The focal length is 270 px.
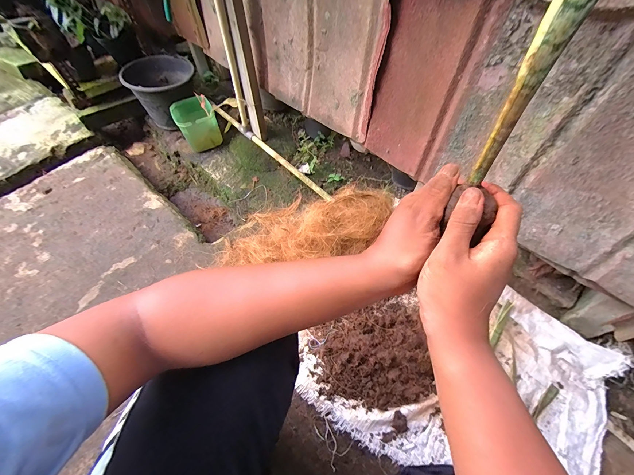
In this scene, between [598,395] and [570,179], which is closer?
[570,179]

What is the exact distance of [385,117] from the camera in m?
0.69

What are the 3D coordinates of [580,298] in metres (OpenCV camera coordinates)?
(0.713, 0.165, 0.735)

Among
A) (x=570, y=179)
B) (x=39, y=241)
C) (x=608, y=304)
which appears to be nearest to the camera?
(x=570, y=179)

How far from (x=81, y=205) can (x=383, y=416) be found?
123.0cm

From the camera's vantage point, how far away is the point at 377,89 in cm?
65.4

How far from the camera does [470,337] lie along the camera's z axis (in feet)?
0.72

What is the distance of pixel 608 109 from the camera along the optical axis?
1.335 feet

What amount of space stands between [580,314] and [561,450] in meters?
0.32

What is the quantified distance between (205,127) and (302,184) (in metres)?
0.44

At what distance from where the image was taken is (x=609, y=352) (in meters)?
0.69

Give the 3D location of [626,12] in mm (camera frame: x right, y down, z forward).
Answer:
(392, -286, 344)

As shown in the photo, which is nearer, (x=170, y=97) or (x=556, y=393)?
(x=556, y=393)

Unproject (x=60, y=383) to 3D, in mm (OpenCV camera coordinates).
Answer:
(-188, 107, 200)

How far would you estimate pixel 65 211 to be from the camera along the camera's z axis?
1017 millimetres

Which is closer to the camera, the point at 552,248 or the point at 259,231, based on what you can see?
the point at 552,248

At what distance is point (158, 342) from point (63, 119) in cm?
157.7

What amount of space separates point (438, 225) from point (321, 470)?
0.63 metres

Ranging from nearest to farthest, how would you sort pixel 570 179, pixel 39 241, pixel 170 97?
pixel 570 179 → pixel 39 241 → pixel 170 97

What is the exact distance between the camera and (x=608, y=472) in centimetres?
59.1

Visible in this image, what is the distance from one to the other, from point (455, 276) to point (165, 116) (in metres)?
1.36

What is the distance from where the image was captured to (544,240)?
57.1 centimetres

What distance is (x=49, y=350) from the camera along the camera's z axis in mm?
209
